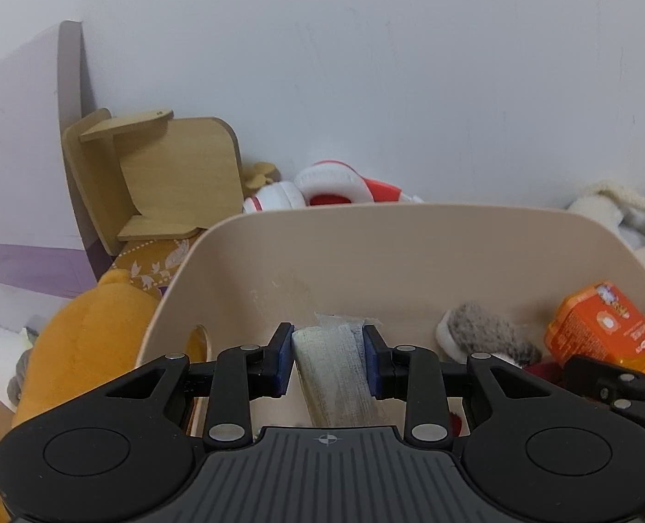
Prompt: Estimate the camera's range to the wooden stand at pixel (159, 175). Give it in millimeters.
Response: 355 mm

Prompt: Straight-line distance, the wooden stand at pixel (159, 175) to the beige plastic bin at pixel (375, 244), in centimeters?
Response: 27.0 cm

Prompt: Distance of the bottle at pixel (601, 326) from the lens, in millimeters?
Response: 125 mm

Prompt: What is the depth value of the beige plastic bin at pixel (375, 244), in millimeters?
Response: 228 mm

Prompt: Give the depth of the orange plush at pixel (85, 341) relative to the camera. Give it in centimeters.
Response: 14.6 cm

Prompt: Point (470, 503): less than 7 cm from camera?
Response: yes

